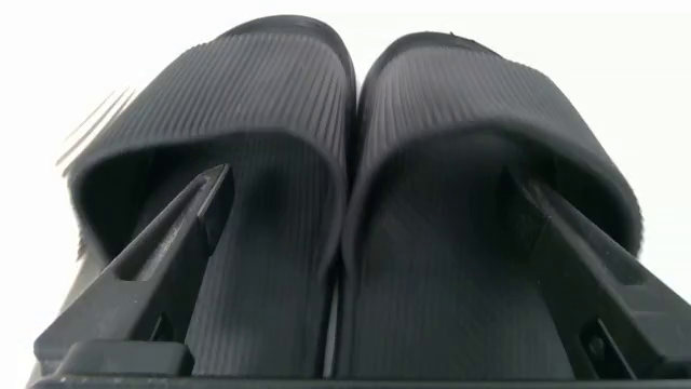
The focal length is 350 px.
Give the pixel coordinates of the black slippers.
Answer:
(454, 129)

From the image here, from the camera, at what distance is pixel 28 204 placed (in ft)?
0.645

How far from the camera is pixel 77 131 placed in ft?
0.750

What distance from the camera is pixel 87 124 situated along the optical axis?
0.228 m

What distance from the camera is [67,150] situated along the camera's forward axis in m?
0.219

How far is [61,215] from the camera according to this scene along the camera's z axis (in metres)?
0.195
